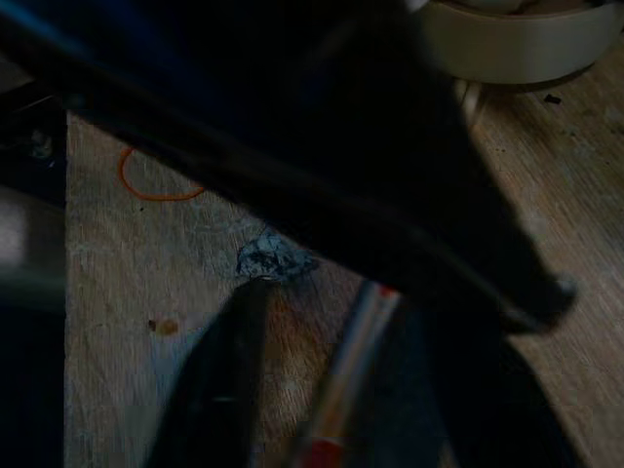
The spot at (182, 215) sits 12.7 cm from the camera.
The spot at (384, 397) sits 9.8 cm from the camera.
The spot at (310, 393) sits 9.8 cm from the camera.
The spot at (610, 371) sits 9.1 cm from the camera.
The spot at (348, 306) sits 10.7 cm from the camera.
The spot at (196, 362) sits 8.4 cm from the camera.
